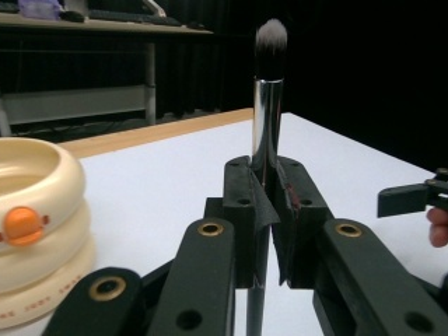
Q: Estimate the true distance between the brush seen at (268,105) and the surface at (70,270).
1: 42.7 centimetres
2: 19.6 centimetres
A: 2
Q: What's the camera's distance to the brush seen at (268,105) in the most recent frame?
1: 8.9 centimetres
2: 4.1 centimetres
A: 1
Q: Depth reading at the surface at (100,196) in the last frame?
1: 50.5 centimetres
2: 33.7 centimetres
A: 2
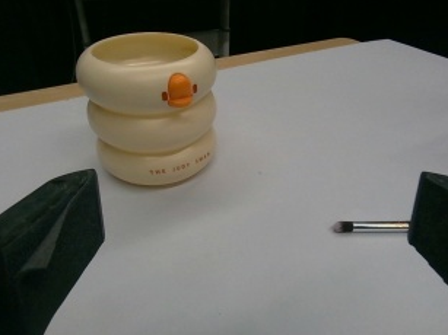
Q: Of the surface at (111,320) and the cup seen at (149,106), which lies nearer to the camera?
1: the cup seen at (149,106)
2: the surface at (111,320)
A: 2
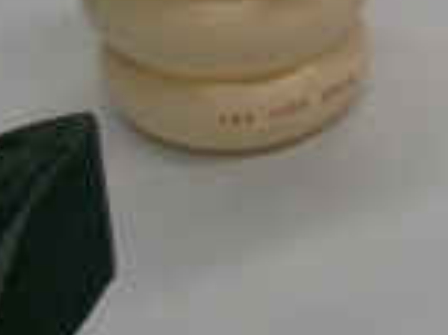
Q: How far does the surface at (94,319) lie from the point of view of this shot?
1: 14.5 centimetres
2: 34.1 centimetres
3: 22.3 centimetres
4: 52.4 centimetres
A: 3
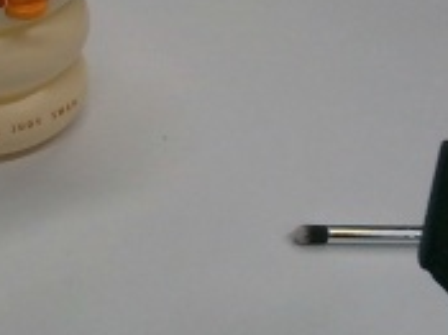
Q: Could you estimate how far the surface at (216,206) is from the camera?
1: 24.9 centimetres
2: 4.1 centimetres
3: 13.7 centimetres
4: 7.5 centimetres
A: 1
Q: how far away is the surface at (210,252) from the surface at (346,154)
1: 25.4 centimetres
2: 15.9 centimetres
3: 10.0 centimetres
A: 3
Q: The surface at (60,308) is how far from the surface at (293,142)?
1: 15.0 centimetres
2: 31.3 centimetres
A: 1
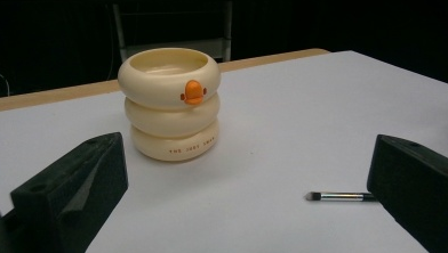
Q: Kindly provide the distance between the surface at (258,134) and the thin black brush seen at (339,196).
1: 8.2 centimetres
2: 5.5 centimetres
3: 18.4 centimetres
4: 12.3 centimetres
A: 4
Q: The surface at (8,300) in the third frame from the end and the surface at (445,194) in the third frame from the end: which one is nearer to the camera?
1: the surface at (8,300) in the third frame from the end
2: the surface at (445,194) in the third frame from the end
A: 1
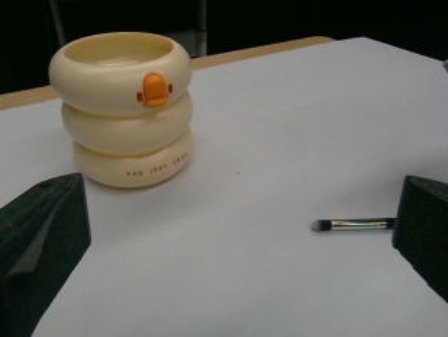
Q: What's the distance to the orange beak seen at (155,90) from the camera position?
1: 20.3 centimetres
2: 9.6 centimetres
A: 1
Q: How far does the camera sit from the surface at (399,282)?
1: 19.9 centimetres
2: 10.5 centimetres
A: 1
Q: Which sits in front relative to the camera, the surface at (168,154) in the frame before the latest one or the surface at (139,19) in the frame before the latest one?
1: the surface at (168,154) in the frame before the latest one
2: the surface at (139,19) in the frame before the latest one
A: 1
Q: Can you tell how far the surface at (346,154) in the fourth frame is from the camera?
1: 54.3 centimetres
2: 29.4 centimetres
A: 2
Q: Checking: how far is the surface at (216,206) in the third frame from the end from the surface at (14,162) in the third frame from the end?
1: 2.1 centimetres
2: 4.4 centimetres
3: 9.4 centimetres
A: 3
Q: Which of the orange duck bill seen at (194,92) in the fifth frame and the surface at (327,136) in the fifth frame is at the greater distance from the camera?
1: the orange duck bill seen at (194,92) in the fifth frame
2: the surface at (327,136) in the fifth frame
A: 2
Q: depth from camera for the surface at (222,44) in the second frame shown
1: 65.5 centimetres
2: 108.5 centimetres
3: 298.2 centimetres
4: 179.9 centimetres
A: 4
